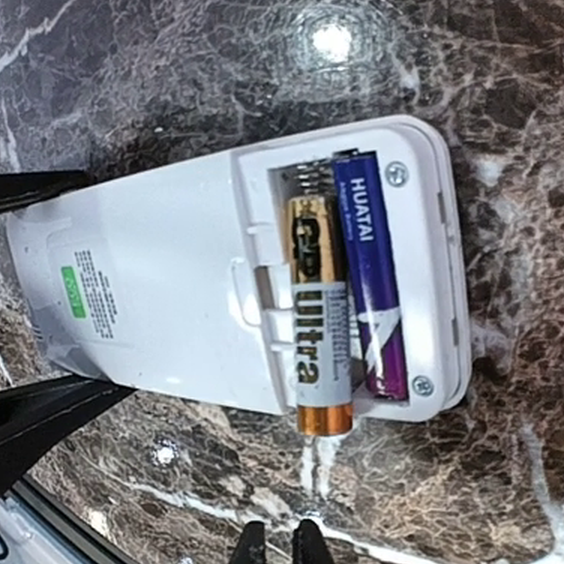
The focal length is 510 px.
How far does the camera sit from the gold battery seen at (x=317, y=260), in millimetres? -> Its depth is about 87 millimetres.
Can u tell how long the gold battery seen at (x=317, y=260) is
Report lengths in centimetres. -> 4.3 centimetres end to end.
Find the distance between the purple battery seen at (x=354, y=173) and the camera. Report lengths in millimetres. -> Around 81 millimetres.
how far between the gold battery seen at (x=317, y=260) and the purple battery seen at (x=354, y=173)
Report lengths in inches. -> Around 0.6 inches.
